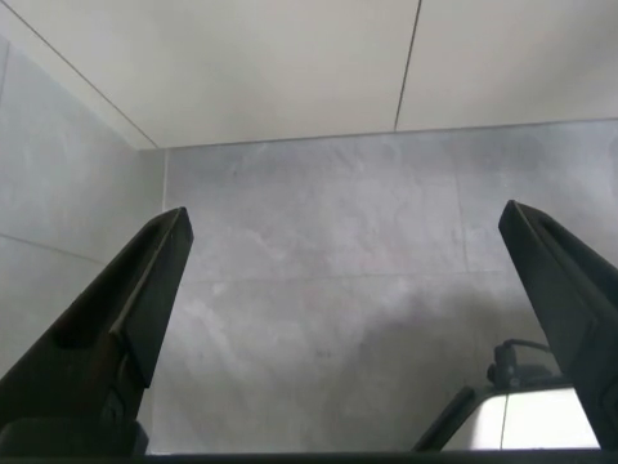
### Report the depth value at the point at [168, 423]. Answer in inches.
28.1 inches

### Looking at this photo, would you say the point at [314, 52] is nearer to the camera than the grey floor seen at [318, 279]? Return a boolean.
true

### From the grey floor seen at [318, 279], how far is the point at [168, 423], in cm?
35.2 centimetres

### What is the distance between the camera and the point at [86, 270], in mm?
566 millimetres

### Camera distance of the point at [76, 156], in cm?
54.5 centimetres

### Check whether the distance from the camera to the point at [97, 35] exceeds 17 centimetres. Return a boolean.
true

